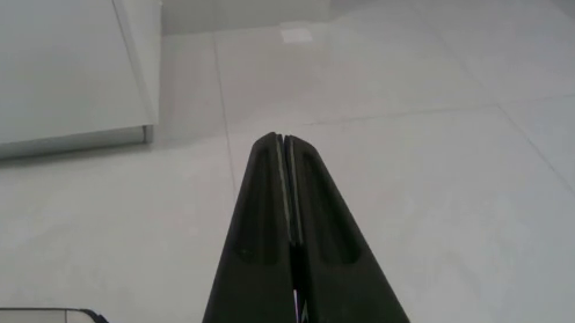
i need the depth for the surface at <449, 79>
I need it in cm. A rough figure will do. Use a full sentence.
The surface at <449, 79> lies at roughly 117 centimeters from the camera.
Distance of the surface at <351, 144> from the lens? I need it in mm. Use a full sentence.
The z-distance from the camera to the surface at <351, 144> is 986 millimeters.
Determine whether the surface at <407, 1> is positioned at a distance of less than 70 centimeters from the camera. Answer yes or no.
no
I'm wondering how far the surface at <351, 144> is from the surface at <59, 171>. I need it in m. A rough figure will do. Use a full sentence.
The real-world distance between the surface at <59, 171> and the surface at <351, 144> is approximately 0.73 meters.
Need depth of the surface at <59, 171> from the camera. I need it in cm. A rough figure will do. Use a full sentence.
In camera coordinates, the surface at <59, 171> has a depth of 88 centimeters.
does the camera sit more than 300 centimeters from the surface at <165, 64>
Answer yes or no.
no
